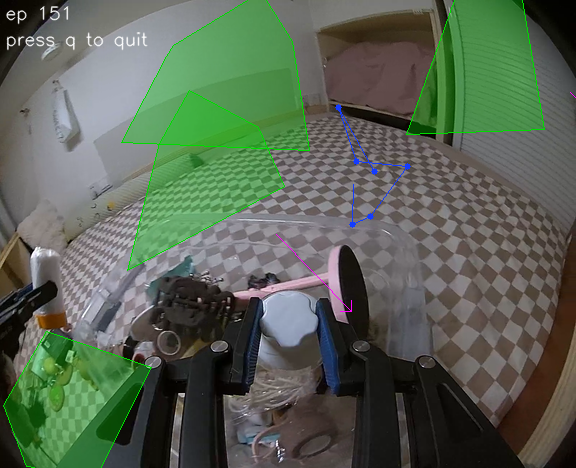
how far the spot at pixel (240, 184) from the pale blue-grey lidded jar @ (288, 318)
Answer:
~73.6cm.
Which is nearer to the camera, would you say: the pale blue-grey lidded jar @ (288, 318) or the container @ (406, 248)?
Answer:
The pale blue-grey lidded jar.
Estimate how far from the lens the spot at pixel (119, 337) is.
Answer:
~39.0cm.
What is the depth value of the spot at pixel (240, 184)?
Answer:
~76.8cm.
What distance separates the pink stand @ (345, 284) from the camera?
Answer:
~17.9cm.
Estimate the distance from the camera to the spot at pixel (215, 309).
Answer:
~19.5cm.
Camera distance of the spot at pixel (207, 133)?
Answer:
~104.7cm.
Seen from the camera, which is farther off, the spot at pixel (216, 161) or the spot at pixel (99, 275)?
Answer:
The spot at pixel (216, 161).
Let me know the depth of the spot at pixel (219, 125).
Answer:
~104.9cm.
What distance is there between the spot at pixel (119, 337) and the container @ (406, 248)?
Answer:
~60.1cm.
